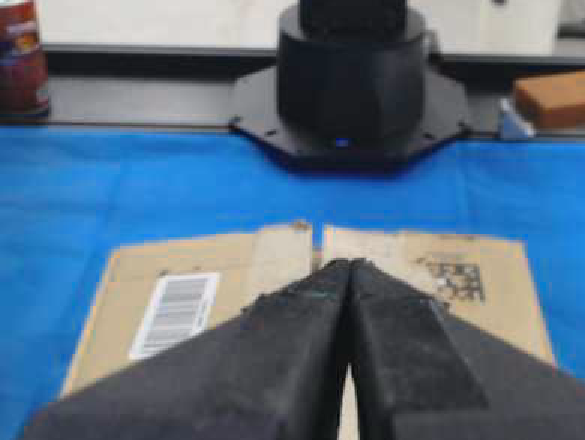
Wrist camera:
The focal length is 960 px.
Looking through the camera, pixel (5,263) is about 65.3 centimetres away.
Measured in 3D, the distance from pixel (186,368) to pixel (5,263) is 59.3 centimetres.
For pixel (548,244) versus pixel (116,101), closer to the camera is pixel (548,244).
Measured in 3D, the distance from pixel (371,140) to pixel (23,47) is 30.0 centimetres.
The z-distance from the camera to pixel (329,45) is 72.2 centimetres.
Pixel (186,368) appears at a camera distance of 9.0 centimetres.
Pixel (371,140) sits 75.5 centimetres from the camera.
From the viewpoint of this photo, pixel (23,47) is 80.6 centimetres away.
